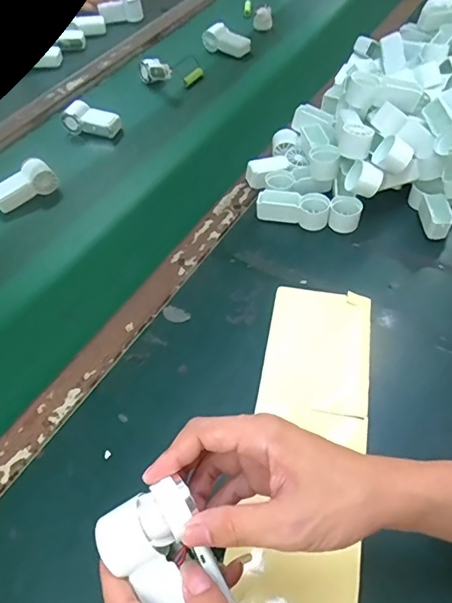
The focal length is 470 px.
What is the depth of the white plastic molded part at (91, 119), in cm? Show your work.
Edges: (63, 111), (118, 132)
Physical size ≈ 10.0 cm
Apparent size = sqrt((118 - 63)^2 + (132 - 111)^2) = 59 px
Depth = focal length * physical size / apparent size = 470 * 10.0 / 59 = 79.7 cm
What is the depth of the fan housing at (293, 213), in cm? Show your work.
Edges: (256, 208), (329, 213)
Physical size ≈ 9.6 cm
Apparent size = sqrt((329 - 256)^2 + (213 - 208)^2) = 73 px
Depth = focal length * physical size / apparent size = 470 * 9.6 / 73 = 61.8 cm
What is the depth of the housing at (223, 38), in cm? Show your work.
Edges: (205, 30), (245, 55)
Physical size ≈ 9.7 cm
Apparent size = sqrt((245 - 205)^2 + (55 - 30)^2) = 47 px
Depth = focal length * physical size / apparent size = 470 * 9.7 / 47 = 97.0 cm
